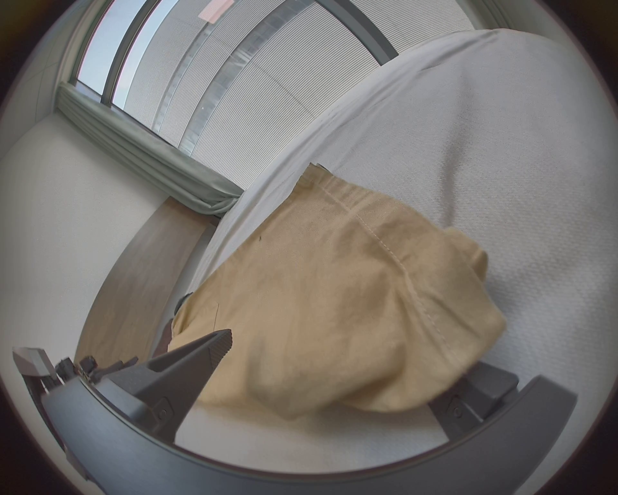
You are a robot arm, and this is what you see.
Prompt: Determine the distance from the surface at [230, 222] to the surface at [262, 159].
Response: ~584 millimetres

Prompt: Quick one: the surface at [313, 138] nearer the lens than the surface at [262, 159]? (Y/N)
Response: Y

Prompt: The surface at [350, 101] — depth?
Response: ~421 millimetres

